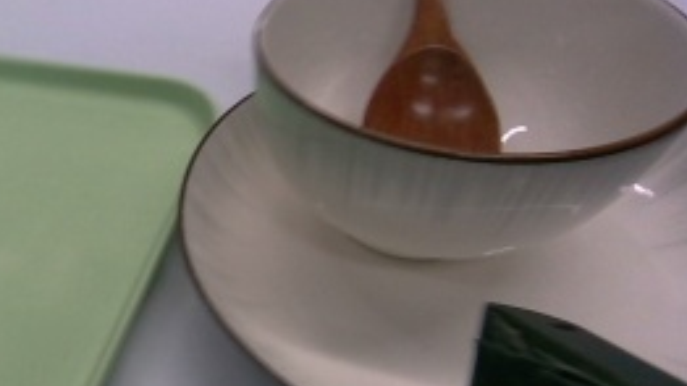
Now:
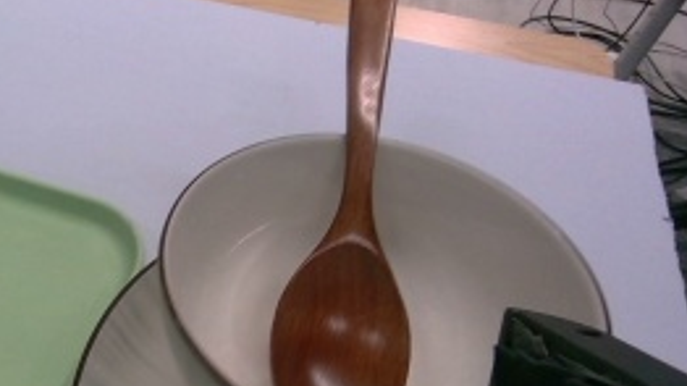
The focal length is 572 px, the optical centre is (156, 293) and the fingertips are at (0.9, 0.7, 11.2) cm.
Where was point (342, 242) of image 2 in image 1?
[420, 49]
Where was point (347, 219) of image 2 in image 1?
[423, 27]
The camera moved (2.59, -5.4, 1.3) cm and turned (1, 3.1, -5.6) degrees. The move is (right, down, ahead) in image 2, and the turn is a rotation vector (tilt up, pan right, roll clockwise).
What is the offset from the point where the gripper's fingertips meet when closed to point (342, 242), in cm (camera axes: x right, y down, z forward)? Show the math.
Same point in image 1: (420, 49)
Lens distortion: small
Without the rotation = (420, 49) rotated by (-1, -3.1, 5.6) degrees = (403, 91)
Shift in y = 91 - 242 = -151 px
Pixels from centre = 91 - 293 = -202 px
Depth = (focal length * move down - pixels from centre * move ahead) / shift = (572 * (-5.4) - (-202) * 1.3) / (-151) = (-3088.8 - (-262.6)) / (-151) = -2826.2 / (-151) = 18.7 cm
Right of the camera = (x - centre x) * depth / focal length = (342 - 156) * 18.7 / 572 = 6.1 cm
Down from the camera = (y - centre y) * depth / focal length = (242 - 293) * 18.7 / 572 = -1.7 cm
Offset = (right, down, depth) - fingertips = (6.1, -1.7, 18.7) - (0.9, 0.7, 11.2) = (5.2, -2.4, 7.5) cm
Is that point where the fingertips would close? no
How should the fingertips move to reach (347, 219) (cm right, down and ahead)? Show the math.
Same point in image 1: (423, 27)
Lens distortion: small
Without the rotation = (423, 27) rotated by (-1, -3.1, 5.6) degrees = (408, 70)
Shift in y = 70 - 219 = -149 px
Pixels from centre = 70 - 293 = -223 px
Depth = (focal length * move down - pixels from centre * move ahead) / shift = (572 * (-5.4) - (-223) * 1.3) / (-149) = (-3088.8 - (-289.9)) / (-149) = -2798.9 / (-149) = 18.8 cm
Right of the camera = (x - centre x) * depth / focal length = (347 - 156) * 18.8 / 572 = 6.3 cm
Down from the camera = (y - centre y) * depth / focal length = (219 - 293) * 18.8 / 572 = -2.4 cm
Offset = (right, down, depth) - fingertips = (6.3, -2.4, 18.8) - (0.9, 0.7, 11.2) = (5.4, -3.1, 7.6) cm
Is that point where the fingertips would close? no
